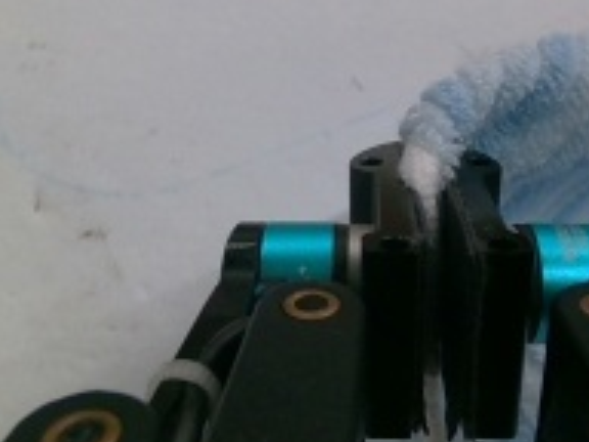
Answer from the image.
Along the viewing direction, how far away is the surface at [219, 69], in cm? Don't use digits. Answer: nineteen centimetres
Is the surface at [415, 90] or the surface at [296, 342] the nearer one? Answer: the surface at [296, 342]
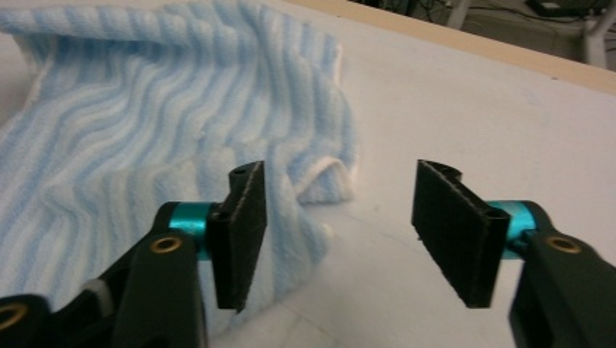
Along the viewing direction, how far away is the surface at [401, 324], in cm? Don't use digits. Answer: fourteen centimetres
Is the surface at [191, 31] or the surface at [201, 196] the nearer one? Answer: the surface at [201, 196]
